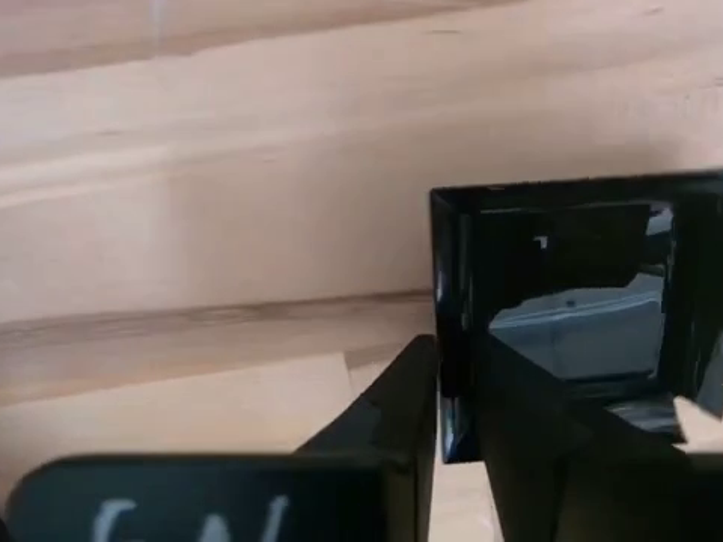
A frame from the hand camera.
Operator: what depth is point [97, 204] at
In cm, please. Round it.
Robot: About 10 centimeters.
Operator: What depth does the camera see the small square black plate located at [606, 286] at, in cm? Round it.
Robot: About 9 centimeters.
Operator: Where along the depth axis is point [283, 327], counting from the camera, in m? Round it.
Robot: About 0.11 meters.
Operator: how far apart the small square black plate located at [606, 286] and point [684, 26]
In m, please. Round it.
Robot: About 0.05 meters.
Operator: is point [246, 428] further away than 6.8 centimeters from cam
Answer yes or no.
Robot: Yes.
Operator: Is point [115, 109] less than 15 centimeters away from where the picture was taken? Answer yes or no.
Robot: Yes.
